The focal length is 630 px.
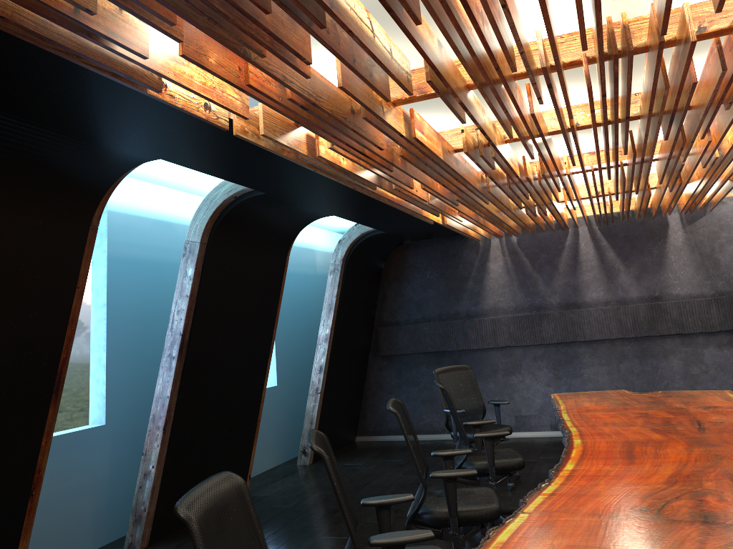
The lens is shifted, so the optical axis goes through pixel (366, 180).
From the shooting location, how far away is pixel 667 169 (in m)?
6.14

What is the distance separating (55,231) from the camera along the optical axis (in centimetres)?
436

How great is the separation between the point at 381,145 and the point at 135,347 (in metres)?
3.91

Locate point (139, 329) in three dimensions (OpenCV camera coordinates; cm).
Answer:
(-240, 157, 664)

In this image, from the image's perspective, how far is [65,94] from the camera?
328 centimetres

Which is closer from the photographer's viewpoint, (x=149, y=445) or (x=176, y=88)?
(x=176, y=88)

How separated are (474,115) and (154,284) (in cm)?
462

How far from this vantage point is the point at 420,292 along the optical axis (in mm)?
10107

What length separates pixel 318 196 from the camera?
20.3 ft

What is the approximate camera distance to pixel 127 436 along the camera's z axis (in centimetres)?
624

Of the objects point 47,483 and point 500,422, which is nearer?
point 47,483

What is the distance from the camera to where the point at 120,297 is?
21.2 feet

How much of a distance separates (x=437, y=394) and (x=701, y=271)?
4.22m

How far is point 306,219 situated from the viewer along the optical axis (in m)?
7.19

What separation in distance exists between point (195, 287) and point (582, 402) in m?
4.00

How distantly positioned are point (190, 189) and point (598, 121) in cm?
486

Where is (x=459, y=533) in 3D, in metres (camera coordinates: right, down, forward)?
(0.60, 2.30, 4.08)

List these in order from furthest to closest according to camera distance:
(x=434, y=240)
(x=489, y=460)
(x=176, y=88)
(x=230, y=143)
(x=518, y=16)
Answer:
(x=434, y=240)
(x=489, y=460)
(x=230, y=143)
(x=176, y=88)
(x=518, y=16)

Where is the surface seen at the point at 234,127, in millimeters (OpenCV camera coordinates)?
(-793, -318, 3767)

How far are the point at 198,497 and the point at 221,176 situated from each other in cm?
321

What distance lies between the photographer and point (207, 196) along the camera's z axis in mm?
5963

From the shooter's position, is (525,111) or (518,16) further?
(525,111)

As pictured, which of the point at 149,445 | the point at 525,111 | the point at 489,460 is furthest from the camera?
the point at 149,445
